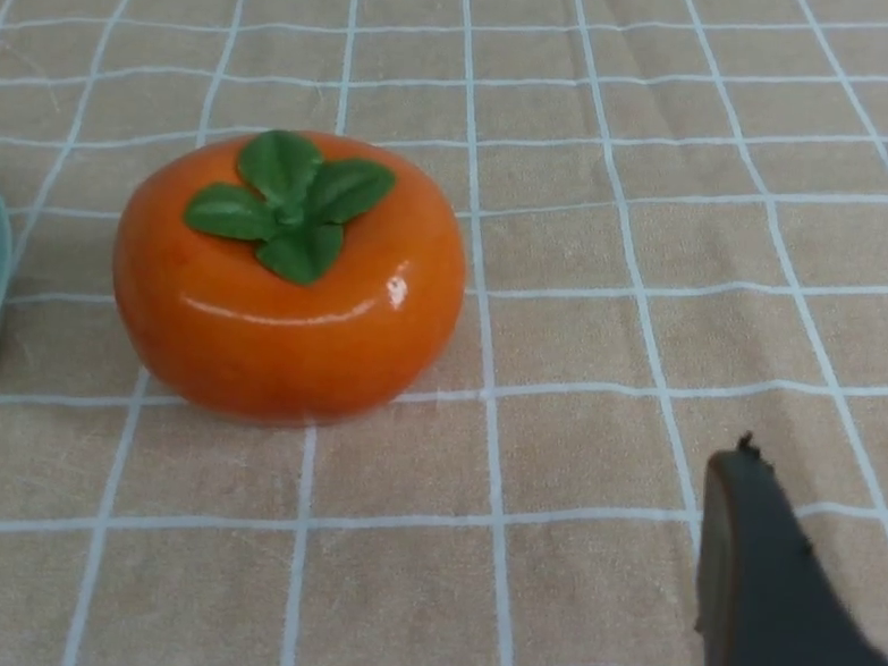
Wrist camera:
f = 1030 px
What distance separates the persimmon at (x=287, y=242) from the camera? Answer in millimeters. Looks like 244 mm.
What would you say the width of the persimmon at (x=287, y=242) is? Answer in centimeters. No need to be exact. It measures about 9 cm.
